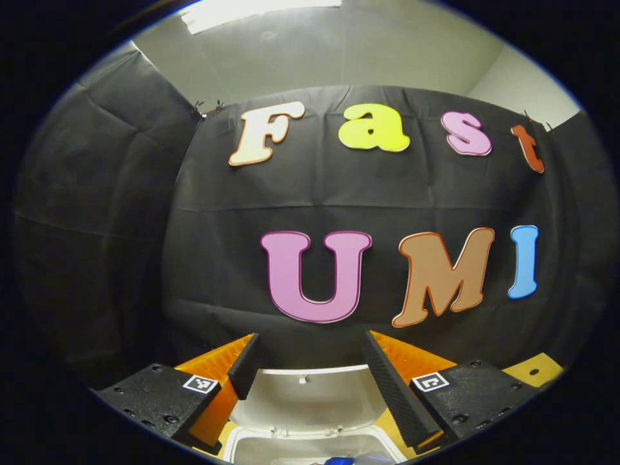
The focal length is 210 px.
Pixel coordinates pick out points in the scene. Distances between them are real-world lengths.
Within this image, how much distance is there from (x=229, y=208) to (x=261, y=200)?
120mm

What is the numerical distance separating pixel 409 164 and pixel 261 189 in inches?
17.84

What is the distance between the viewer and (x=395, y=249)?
1.635ft

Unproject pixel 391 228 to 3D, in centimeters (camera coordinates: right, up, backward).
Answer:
(21.3, 1.1, -50.7)

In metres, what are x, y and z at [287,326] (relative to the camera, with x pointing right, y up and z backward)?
(-0.071, -0.322, -0.555)

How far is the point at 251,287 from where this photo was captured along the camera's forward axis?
1.937 feet

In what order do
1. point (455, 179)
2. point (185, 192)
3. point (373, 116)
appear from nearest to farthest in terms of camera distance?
point (455, 179)
point (373, 116)
point (185, 192)

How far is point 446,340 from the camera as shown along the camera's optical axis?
0.451 metres

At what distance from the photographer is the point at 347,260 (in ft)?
1.731

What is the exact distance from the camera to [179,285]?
600 millimetres

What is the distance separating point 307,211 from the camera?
567 mm

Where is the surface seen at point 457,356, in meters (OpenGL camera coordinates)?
(0.499, -0.479, -0.431)

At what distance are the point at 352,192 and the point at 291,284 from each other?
338 mm

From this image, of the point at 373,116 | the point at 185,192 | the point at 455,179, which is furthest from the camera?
the point at 185,192

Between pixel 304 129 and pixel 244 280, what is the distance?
1.935 feet

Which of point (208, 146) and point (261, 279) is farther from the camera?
point (208, 146)

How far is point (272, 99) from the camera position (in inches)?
25.96

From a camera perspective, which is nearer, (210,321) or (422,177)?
(422,177)

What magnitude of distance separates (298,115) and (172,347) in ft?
3.696

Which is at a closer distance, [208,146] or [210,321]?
[210,321]

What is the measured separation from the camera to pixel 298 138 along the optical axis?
0.603 metres

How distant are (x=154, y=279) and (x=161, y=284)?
49 millimetres

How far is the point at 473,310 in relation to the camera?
16.92 inches
